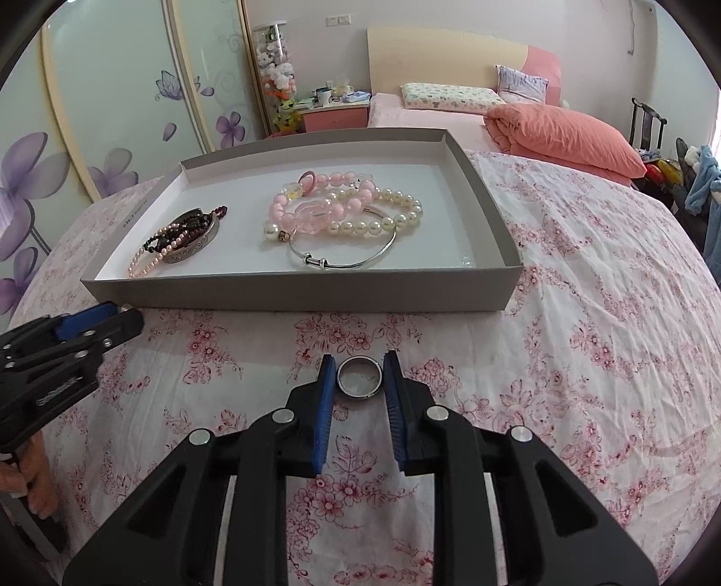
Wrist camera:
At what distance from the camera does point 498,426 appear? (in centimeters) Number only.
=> 10.2
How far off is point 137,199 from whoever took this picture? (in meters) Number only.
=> 0.311
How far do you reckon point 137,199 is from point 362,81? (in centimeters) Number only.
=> 192.5
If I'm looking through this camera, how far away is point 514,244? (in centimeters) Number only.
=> 12.5
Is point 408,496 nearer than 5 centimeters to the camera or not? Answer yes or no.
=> no
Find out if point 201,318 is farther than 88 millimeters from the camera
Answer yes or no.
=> yes
